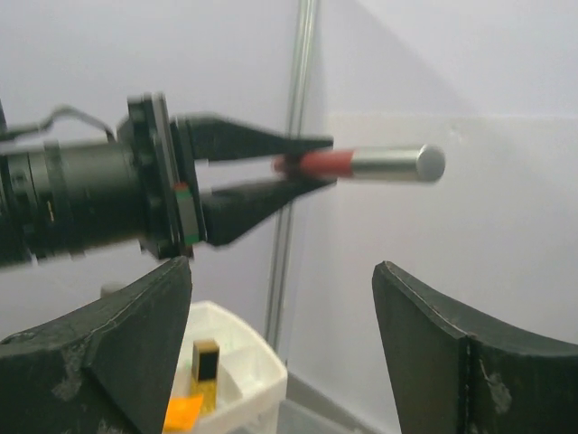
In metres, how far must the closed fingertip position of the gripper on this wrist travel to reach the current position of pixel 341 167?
0.053

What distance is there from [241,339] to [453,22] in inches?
23.84

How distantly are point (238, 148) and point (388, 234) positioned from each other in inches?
23.40

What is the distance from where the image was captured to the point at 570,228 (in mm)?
538

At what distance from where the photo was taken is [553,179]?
1.817 feet

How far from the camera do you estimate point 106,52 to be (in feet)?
1.972

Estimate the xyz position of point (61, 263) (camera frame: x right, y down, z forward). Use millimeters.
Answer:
(-364, 75, 619)

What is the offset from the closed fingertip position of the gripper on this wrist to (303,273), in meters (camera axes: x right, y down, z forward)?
(0.038, 0.110, 0.750)

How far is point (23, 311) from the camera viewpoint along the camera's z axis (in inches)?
23.31

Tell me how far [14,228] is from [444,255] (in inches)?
24.83

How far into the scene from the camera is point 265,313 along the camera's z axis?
3.104 ft

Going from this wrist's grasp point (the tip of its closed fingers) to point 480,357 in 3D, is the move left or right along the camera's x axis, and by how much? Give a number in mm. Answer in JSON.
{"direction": "right", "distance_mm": 37}

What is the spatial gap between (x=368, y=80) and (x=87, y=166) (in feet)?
2.249

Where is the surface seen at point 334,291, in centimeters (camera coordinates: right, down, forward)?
(9.7, 15.9, 83.4)

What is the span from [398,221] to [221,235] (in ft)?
1.920

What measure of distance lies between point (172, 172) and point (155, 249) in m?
0.040

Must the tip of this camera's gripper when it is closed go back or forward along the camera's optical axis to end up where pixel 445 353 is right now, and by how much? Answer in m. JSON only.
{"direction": "back", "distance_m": 0.067}

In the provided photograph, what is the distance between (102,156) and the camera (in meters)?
0.186

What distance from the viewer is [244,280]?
2.897ft

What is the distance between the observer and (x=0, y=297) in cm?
56.8

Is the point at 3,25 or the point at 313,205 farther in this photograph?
the point at 313,205

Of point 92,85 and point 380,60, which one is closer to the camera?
point 92,85

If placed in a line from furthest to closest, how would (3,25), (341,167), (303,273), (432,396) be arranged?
(303,273), (3,25), (341,167), (432,396)

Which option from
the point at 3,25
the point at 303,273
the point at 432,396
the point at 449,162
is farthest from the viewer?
the point at 303,273

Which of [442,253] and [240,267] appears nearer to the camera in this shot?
[442,253]

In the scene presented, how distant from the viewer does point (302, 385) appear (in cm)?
85.6

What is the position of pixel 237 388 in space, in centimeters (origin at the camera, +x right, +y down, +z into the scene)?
(-5.5, 18.4, 41.5)
